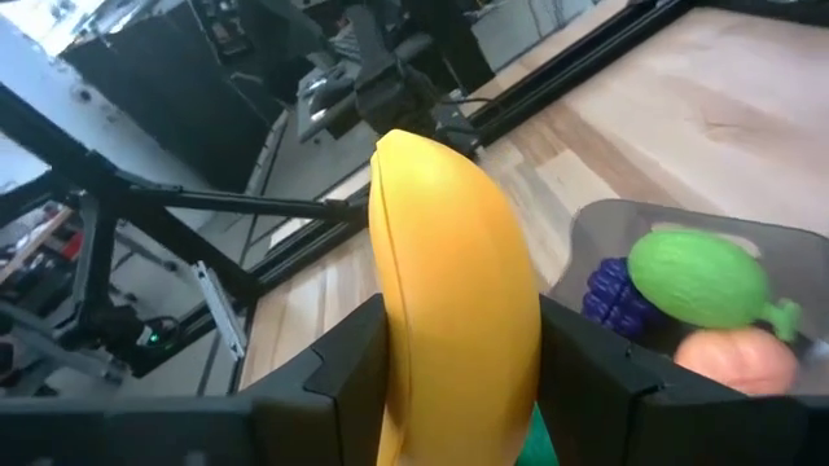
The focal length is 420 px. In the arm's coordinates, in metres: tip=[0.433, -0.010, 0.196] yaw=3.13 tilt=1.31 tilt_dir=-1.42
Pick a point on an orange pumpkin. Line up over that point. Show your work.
Orange pumpkin: at (741, 356)
Going straight down, the gripper lands at: (456, 305)
Error right in the picture: about 0.079 m
Error up in the picture: about 0.049 m, ignoring height (the point only appears below the landing spot because of the viewpoint)
Picture right, in the arm's axes = (cos(yaw), sin(yaw)) = (cos(3.13), sin(3.13)) = (-1.000, 0.012)
Picture up, in the arm's axes = (-sin(yaw), cos(yaw)) = (-0.012, -1.000)
Move = error right * picture right + error up * picture up = 0.079 * (-1.000, 0.012) + 0.049 * (-0.012, -1.000) = (-0.080, -0.048) m
Goal = tip + move = (0.433, -0.010) + (-0.080, -0.048) = (0.353, -0.058) m
Length of the move = sqrt((-0.080)^2 + (-0.048)^2) = 0.093 m
Lined up before moving (within 0.02 m)? 0.093 >= 0.02, so no
